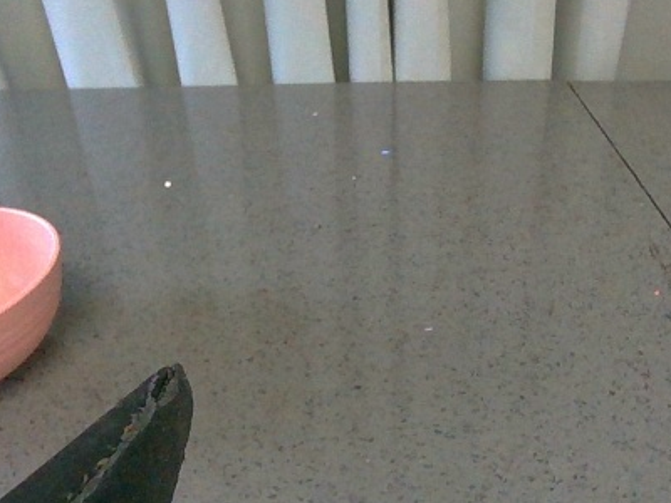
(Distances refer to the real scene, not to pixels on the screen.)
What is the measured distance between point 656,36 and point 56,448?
680mm

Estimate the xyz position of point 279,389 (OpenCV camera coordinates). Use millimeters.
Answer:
(-26, 66, 323)

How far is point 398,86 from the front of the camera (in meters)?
0.69

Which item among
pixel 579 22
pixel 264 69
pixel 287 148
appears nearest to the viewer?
pixel 287 148

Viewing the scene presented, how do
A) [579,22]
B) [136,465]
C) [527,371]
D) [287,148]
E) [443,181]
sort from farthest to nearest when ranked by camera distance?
1. [579,22]
2. [287,148]
3. [443,181]
4. [527,371]
5. [136,465]

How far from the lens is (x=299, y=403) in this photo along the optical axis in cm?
31.4

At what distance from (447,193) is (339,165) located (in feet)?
0.32

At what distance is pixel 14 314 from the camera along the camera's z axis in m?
0.30

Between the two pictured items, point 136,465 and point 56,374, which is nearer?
point 136,465

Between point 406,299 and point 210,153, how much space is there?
0.27 m

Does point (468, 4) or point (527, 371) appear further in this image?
point (468, 4)

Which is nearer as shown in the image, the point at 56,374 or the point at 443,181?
the point at 56,374

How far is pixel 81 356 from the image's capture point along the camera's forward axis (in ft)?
1.16

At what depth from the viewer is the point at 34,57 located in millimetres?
753

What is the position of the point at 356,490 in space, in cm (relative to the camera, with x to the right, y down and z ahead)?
(0.9, 9.6, 27.0)

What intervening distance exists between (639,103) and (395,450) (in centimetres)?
49.3

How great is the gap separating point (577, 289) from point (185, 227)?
26.1 cm

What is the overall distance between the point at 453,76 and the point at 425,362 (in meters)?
0.47

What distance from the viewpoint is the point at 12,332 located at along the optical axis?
30.1cm

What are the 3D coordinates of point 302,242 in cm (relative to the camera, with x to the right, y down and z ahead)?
(-2.1, -0.6, 43.9)

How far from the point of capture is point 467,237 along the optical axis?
43.3 cm

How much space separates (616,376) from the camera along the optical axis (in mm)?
314

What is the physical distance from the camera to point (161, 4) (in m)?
0.71
